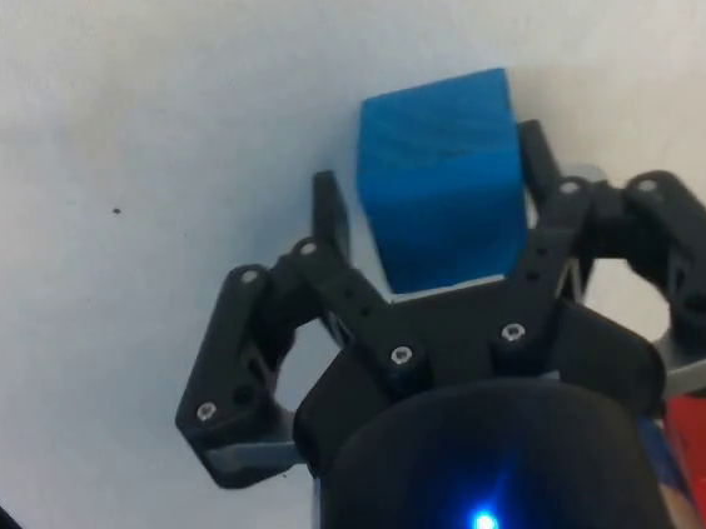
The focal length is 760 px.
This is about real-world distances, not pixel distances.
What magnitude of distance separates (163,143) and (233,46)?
48 mm

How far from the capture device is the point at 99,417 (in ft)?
1.27

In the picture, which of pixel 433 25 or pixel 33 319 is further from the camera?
pixel 33 319

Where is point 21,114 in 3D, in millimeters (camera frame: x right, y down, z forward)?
(-119, -54, 276)

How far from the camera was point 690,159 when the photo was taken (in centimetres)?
27.5

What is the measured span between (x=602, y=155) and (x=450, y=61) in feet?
0.22

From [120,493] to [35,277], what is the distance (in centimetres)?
16.3

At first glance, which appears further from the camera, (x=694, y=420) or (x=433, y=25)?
(x=694, y=420)

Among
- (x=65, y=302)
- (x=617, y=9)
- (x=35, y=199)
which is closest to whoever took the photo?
(x=617, y=9)

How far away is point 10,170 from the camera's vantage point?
292 mm

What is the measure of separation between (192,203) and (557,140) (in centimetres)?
13.9

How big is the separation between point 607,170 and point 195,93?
150mm

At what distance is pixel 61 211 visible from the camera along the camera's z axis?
0.996 feet

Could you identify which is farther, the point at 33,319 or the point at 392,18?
the point at 33,319

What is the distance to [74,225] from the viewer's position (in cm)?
30.8

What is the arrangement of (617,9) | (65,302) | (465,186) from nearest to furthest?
(465,186)
(617,9)
(65,302)

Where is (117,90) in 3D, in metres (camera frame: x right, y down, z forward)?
(-0.083, -0.061, 0.269)

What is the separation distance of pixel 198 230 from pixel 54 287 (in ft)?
0.25

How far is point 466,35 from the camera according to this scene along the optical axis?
25.0 centimetres

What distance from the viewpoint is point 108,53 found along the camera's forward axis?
0.26 m

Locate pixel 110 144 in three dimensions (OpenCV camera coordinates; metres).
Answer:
(-0.090, -0.044, 0.282)

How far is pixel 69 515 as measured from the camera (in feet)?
1.48

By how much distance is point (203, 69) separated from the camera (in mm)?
262
